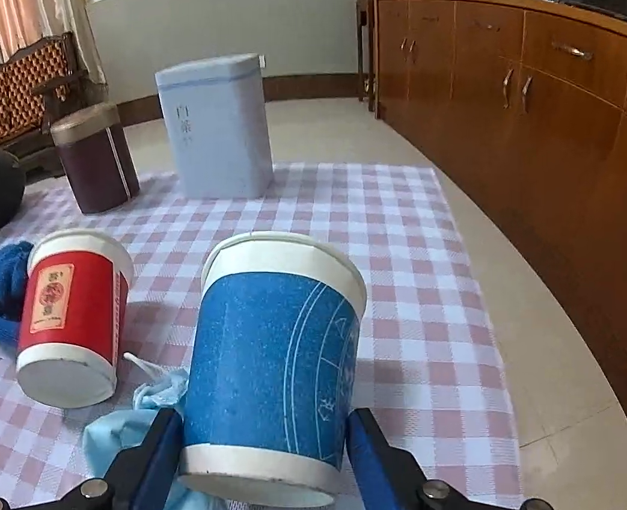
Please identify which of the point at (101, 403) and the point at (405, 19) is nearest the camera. the point at (101, 403)
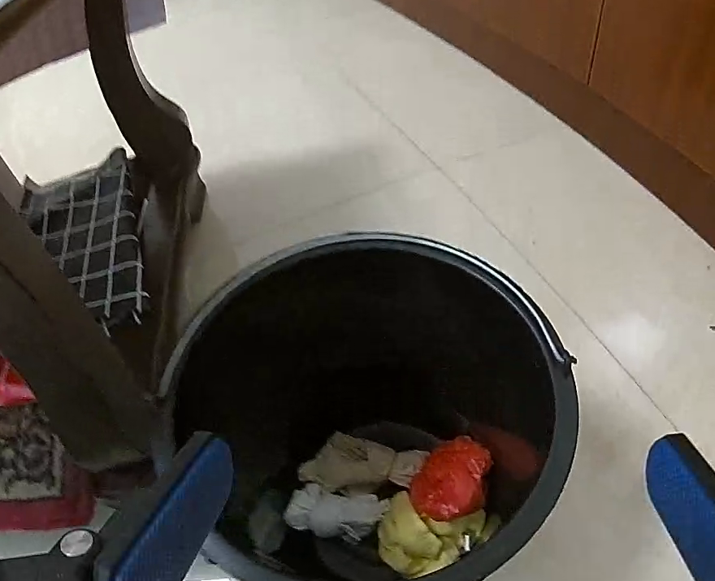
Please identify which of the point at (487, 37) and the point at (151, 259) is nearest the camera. the point at (151, 259)
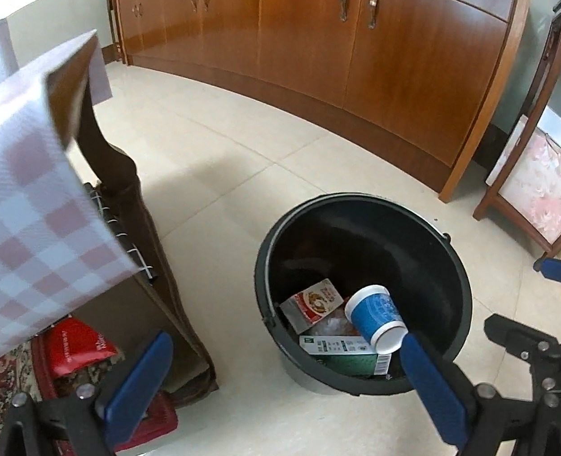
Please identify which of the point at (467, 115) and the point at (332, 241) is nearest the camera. the point at (332, 241)
